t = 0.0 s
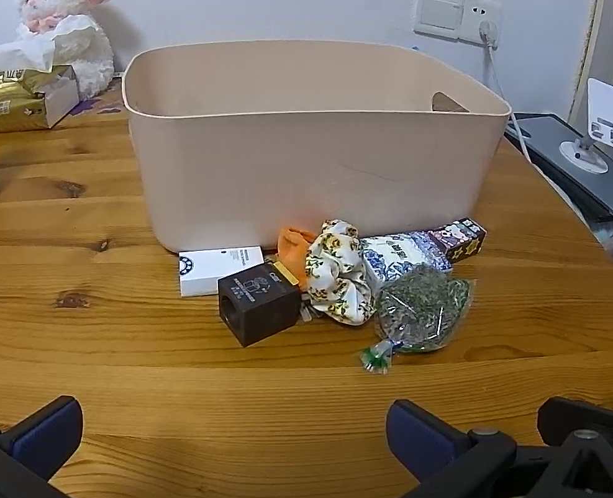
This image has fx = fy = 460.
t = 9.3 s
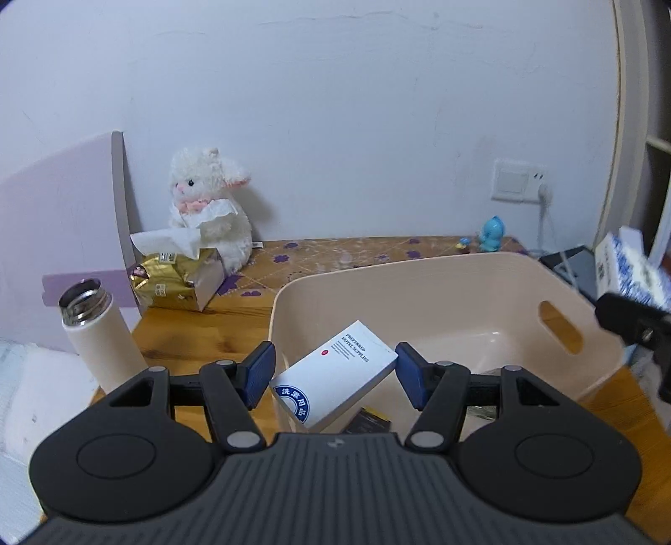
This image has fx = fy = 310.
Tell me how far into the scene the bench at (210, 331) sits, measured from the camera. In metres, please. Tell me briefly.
About 0.40 m.
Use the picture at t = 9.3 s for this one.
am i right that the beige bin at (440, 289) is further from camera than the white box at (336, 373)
yes
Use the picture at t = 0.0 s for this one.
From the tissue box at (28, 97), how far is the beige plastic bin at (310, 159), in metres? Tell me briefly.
That's roughly 0.43 m.
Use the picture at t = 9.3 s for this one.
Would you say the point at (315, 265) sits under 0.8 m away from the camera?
yes
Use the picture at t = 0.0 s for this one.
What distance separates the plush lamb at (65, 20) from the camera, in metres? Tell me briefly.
Approximately 0.53 m.
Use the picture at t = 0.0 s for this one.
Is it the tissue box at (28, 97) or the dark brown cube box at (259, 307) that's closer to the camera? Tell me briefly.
That would be the dark brown cube box.
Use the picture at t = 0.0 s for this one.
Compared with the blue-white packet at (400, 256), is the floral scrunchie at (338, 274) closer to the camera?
yes
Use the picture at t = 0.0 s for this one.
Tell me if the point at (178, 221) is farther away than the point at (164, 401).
yes
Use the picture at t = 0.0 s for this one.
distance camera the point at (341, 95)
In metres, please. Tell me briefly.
0.48 m from the camera.
